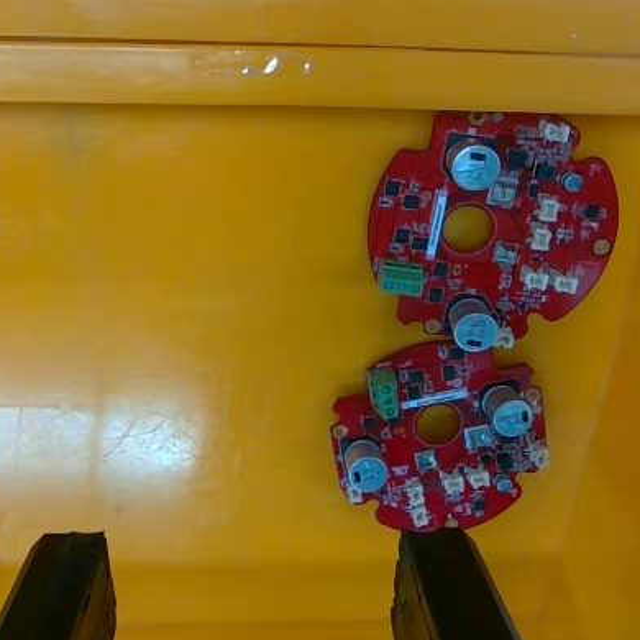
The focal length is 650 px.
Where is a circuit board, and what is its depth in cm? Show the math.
Pixel: (379, 443)
Edges: (334, 449), (544, 422)
Apparent size = √((544 - 334)² + (449 - 422)²) = 212 px
Real size ≈ 9.1 cm
Depth = focal length × real size / apparent size = 650 × 9.1 / 212 = 27.9 cm
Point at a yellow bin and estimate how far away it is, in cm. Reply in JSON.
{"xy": [143, 86], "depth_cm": 16.5}
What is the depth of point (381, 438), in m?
0.27
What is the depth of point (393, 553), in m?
0.31
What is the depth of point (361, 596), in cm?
32.2
